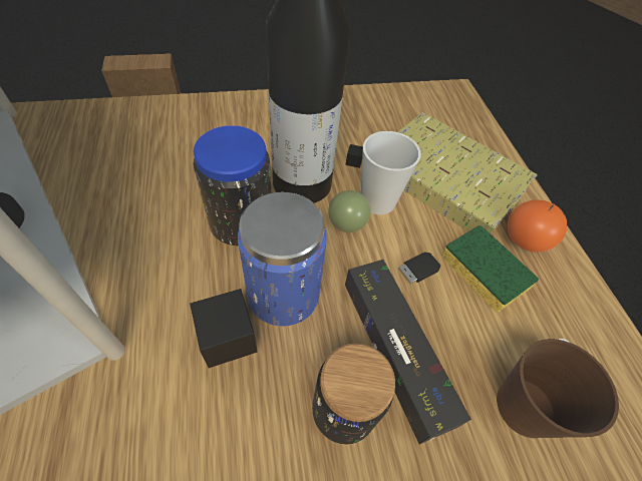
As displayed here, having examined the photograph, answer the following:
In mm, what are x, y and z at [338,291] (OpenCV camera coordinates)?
(22, 63, 500)

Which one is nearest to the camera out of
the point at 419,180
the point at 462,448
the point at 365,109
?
the point at 462,448

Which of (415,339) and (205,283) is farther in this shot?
(205,283)

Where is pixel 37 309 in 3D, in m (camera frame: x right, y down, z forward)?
(-0.315, 0.076, 0.448)

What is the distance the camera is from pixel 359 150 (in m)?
0.618

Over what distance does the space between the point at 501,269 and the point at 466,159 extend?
190 millimetres

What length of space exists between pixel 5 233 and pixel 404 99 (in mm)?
654

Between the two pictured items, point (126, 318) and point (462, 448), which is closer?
point (462, 448)

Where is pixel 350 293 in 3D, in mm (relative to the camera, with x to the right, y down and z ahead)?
(36, 64, 490)

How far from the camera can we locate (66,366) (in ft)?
1.359

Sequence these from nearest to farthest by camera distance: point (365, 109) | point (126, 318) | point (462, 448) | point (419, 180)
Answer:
point (462, 448) < point (126, 318) < point (419, 180) < point (365, 109)

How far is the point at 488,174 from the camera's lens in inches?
23.33

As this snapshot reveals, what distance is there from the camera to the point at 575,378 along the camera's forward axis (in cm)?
40.2

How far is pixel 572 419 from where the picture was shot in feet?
1.301

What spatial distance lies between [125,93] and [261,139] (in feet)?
4.612

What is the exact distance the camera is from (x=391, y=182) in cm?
51.2

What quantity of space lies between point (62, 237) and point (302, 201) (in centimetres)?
32.7

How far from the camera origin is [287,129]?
0.476m

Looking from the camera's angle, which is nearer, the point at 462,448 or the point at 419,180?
the point at 462,448

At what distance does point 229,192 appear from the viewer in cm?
44.0

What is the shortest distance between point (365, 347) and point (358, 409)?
0.170ft

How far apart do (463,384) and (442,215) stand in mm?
240

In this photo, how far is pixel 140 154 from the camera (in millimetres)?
615
